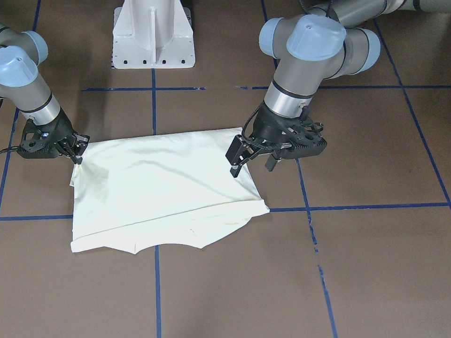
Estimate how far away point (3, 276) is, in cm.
75.4
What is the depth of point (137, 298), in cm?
74.8
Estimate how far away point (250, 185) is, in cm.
86.0
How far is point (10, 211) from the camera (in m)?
0.816
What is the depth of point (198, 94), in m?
1.003
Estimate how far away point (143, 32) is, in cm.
100.0
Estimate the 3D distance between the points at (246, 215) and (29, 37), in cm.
66.6
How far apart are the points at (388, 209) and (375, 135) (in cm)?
23.0
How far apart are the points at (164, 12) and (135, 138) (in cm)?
37.9
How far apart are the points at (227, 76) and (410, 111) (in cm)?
58.0
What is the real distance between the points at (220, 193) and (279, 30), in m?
0.404
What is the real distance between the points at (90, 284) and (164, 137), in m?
0.426
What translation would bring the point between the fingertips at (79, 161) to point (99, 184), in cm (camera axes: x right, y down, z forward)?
6.3, 6.0, -3.3
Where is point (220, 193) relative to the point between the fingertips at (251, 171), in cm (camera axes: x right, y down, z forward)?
-5.0, 5.9, 13.3
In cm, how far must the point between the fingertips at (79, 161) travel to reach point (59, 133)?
15.7
